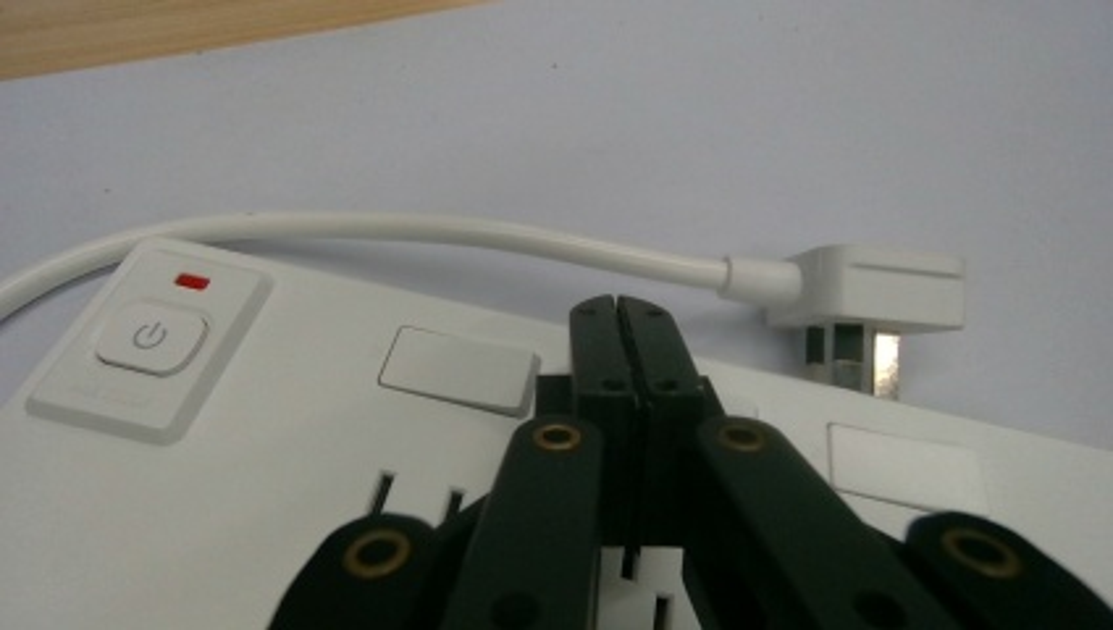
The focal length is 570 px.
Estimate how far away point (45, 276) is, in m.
0.137
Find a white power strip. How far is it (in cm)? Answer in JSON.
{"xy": [164, 531], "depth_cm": 9.2}
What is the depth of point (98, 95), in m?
0.180
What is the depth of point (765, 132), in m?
0.200
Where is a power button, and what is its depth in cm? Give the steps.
Position in the image: (153, 334)
Endpoints: (109, 328), (196, 349)
Size in the image = sqrt((196 - 109)**2 + (349 - 328)**2) = 89 px
Real size ~ 1.8 cm
Distance = focal length * real size / size in the image = 570 * 1.8 / 89 = 11.5 cm
